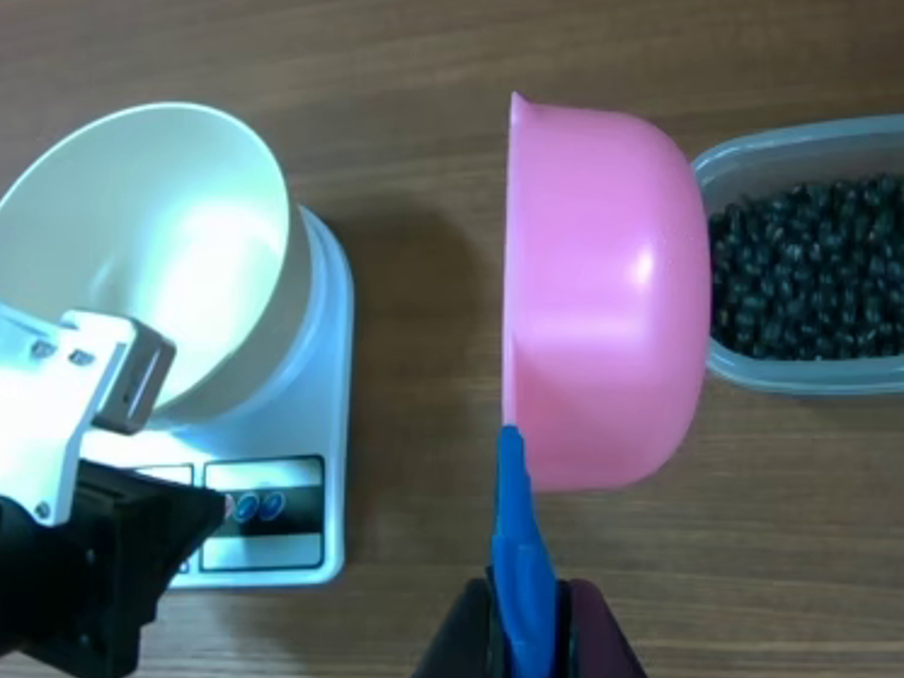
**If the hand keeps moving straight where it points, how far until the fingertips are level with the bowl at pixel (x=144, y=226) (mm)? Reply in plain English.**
Moving straight along its axis, the tool tip reaches the level of the bowl at pixel (x=144, y=226) after 342mm.

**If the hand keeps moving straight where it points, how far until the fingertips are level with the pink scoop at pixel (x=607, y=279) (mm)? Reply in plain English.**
Moving straight along its axis, the tool tip reaches the level of the pink scoop at pixel (x=607, y=279) after 33mm.

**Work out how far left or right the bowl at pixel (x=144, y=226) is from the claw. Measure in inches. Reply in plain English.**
In the left-right direction, the bowl at pixel (x=144, y=226) is displaced from the claw by 8.5in left.

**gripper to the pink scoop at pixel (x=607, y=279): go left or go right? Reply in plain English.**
The lateral correction needed for the pink scoop at pixel (x=607, y=279) is to the right.

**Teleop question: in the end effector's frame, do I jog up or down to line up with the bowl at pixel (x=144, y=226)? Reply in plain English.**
To aim directly at the bowl at pixel (x=144, y=226), the end effector must shift, in its own frame, down.

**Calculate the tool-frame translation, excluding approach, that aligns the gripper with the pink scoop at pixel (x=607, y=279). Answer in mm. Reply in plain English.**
In the gripper's own frame, pointing the fingers straight at the pink scoop at pixel (x=607, y=279) calls for a shift of 11mm right and 31mm up.

